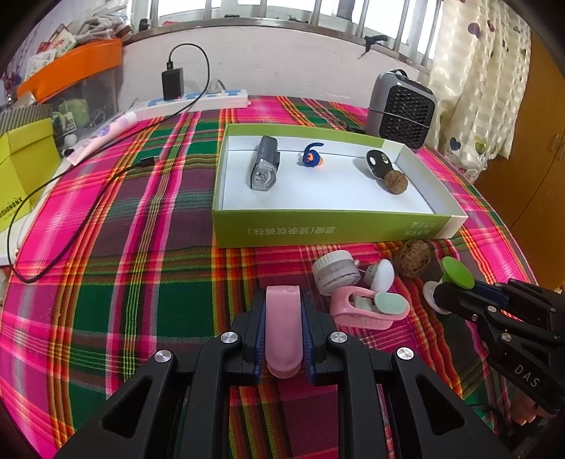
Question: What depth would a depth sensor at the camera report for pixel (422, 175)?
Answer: 8.8 inches

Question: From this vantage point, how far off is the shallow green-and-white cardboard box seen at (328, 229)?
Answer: 5.7 inches

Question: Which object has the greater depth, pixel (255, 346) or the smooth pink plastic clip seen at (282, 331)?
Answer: the smooth pink plastic clip seen at (282, 331)

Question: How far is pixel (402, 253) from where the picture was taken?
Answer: 5.7 inches

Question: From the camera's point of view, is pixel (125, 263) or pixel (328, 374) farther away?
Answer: pixel (125, 263)

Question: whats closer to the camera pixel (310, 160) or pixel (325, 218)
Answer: pixel (325, 218)

